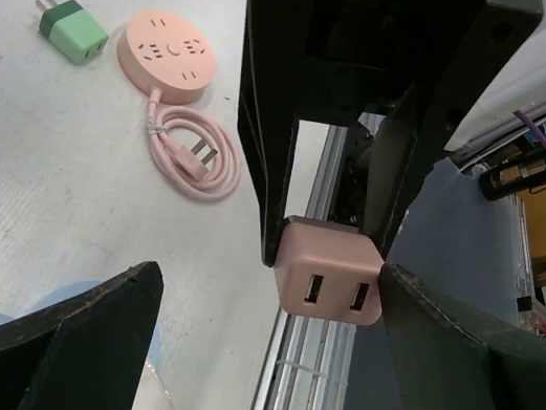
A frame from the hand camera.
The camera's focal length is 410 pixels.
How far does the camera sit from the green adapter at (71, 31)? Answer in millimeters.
390 millimeters.
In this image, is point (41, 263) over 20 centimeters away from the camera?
Yes.
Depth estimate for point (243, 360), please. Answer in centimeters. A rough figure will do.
39 centimeters.
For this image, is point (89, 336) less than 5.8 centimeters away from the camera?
No.
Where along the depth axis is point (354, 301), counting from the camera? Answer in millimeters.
154 millimeters.
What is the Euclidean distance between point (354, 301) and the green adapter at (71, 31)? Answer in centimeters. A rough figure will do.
38 centimeters.
